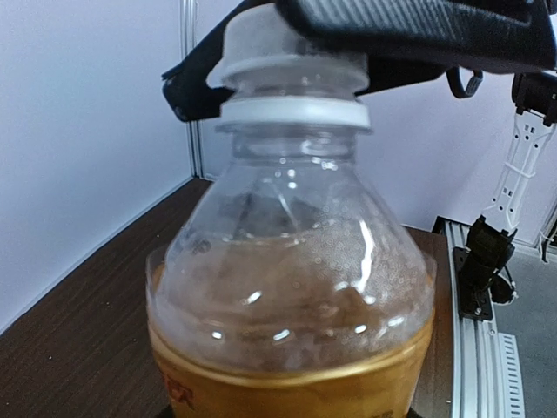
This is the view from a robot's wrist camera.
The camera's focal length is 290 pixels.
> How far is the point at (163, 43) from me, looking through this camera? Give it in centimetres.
Approximately 60.4 cm.
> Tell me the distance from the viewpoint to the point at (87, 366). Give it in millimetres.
Estimated at 325 mm.
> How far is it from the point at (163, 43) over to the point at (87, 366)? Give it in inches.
~28.2 in
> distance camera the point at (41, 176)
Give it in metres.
0.404 m from the camera.
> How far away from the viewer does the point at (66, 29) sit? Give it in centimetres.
Maybe 35.8 cm.
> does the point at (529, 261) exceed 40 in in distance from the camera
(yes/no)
no
